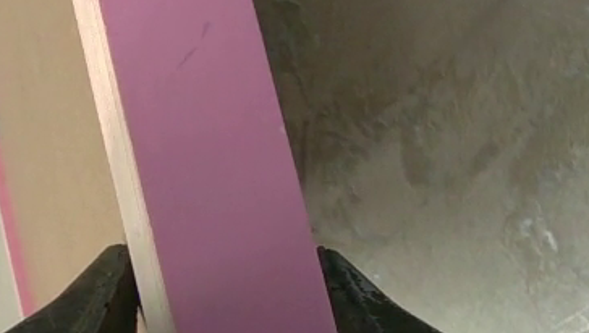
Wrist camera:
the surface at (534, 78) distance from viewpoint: 18.7 centimetres
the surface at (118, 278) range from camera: 11.9 centimetres
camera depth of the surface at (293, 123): 24.6 centimetres
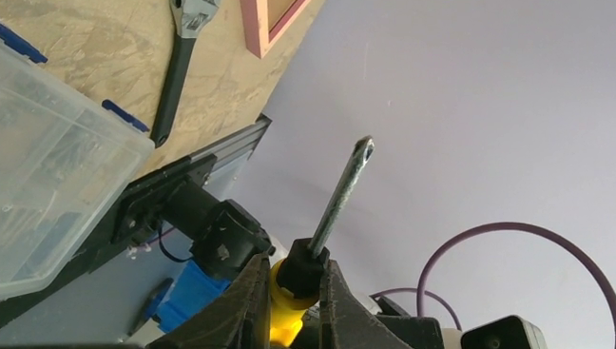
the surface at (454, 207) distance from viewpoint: 73.4 centimetres
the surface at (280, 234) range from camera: 86.0 centimetres
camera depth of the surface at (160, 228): 56.7 centimetres
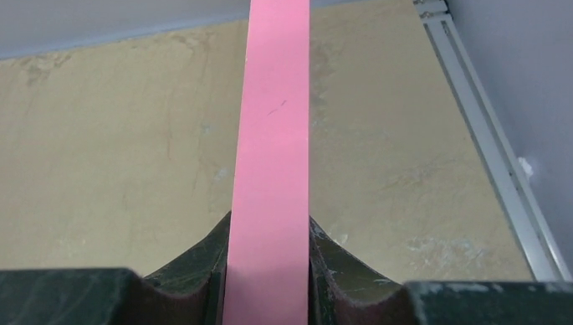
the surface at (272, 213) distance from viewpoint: 9.5 centimetres
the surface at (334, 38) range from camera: 53.1 centimetres
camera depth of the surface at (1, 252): 42.2 centimetres
